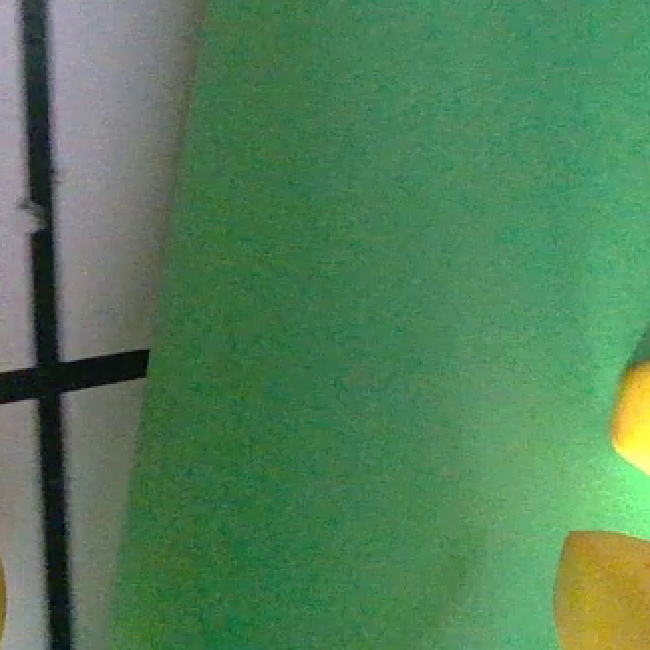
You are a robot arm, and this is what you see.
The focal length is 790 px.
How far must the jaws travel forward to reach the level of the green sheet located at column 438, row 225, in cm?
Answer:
4.6
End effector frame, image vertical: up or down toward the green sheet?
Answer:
up
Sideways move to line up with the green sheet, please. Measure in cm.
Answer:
2.6 to the right
